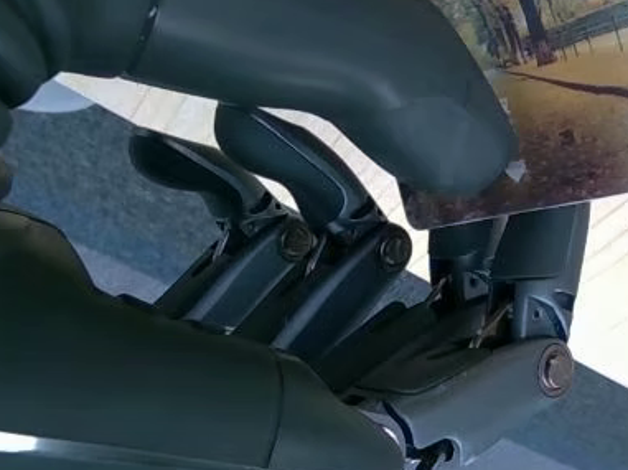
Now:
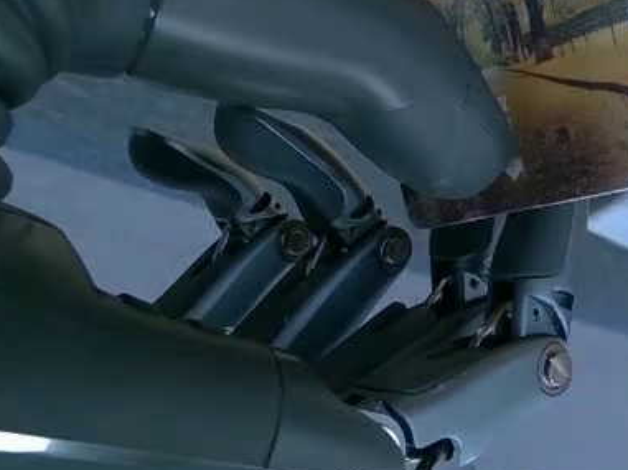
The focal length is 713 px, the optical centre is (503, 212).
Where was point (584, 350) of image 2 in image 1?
out of view
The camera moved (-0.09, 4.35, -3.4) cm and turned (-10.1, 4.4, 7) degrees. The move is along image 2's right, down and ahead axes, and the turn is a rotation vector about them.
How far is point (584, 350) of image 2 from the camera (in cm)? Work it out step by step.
In image 1: out of view, so can't triangulate
Depth ≈ 224.5 cm
